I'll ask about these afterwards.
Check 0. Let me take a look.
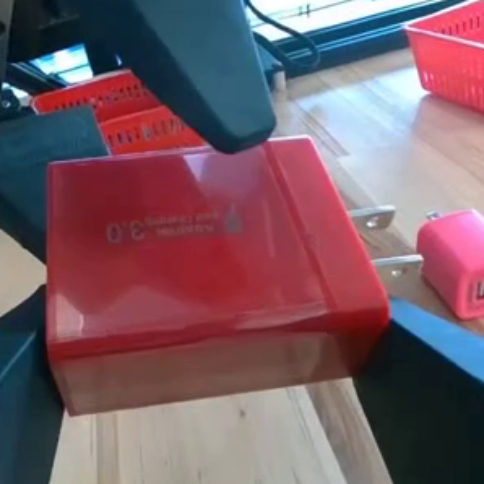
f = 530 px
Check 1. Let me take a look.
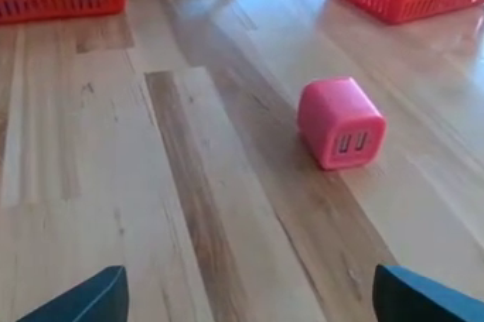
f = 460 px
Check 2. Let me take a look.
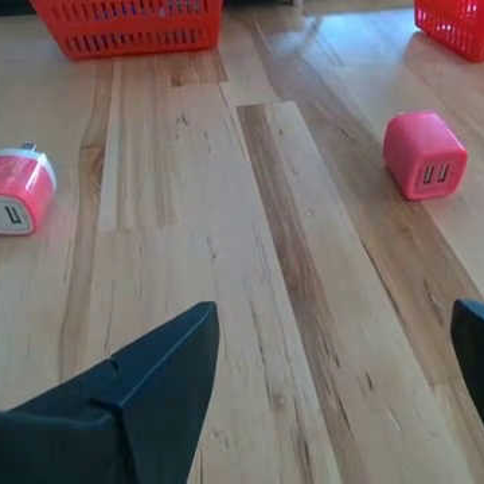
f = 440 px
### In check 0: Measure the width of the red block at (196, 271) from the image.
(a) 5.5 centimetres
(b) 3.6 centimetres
(a) 5.5 centimetres

